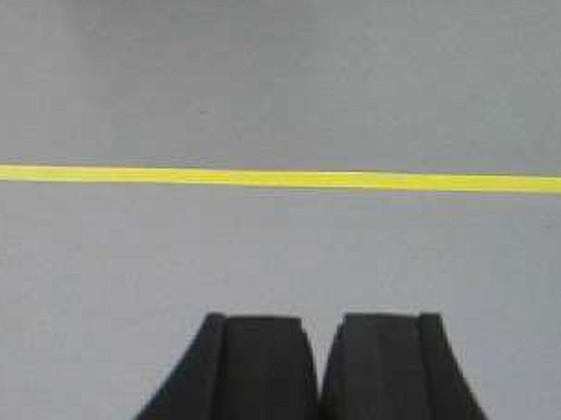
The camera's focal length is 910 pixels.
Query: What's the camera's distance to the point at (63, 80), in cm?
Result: Roughly 217.9 cm.
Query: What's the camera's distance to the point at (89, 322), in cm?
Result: Roughly 146.1 cm.
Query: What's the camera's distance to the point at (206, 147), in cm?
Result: Roughly 189.0 cm.
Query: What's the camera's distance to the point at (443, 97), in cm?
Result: Roughly 200.7 cm.
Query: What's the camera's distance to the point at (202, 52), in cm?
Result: Roughly 226.6 cm.
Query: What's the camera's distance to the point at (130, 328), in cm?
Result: Roughly 144.6 cm.
